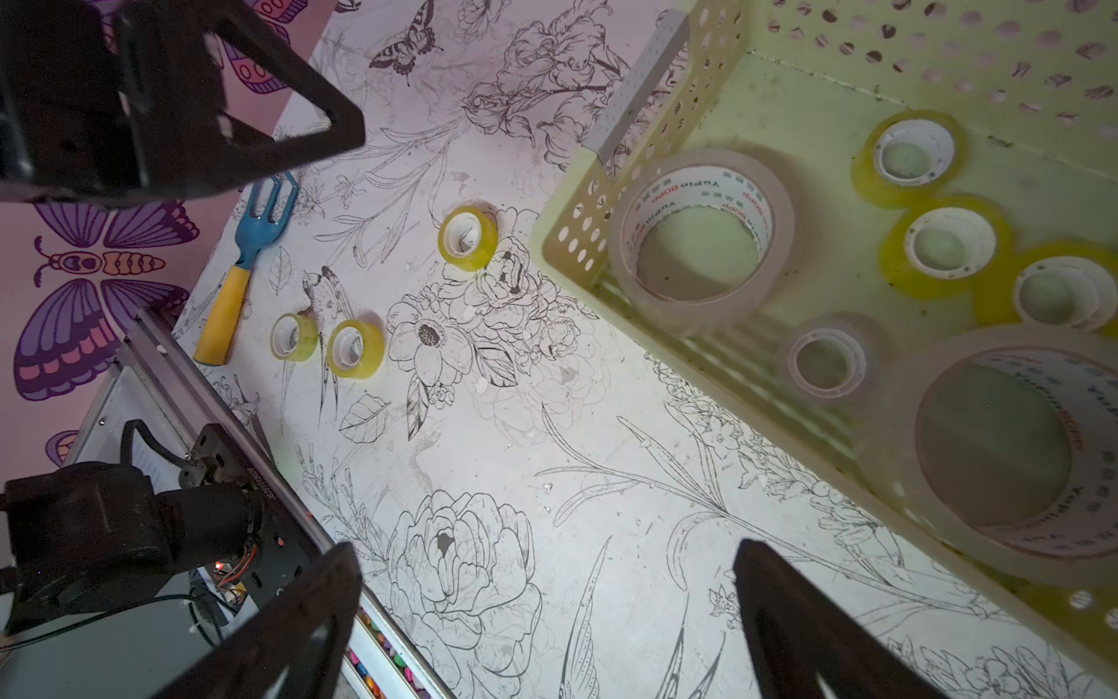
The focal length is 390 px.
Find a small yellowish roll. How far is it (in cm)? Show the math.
Position in the image: (355, 350)
Edge pixels: (327, 347), (384, 351)
Size in the image = √((384 − 327)² + (351 − 347)²) = 57 px
Real size ≈ 5.2 cm
Depth = focal length × real size ÷ size in the image = 390 × 5.2 ÷ 57 = 35.6 cm
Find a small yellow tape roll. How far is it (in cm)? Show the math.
Position in the image: (922, 129)
Edge pixels: (881, 123), (934, 192)
Size in the image = √((934 − 881)² + (192 − 123)²) = 87 px
Real size ≈ 4.5 cm
Depth = focal length × real size ÷ size in the image = 390 × 4.5 ÷ 87 = 20.2 cm
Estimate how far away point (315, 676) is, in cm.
8.1
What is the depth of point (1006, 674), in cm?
18.6
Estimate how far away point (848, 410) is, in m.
0.218
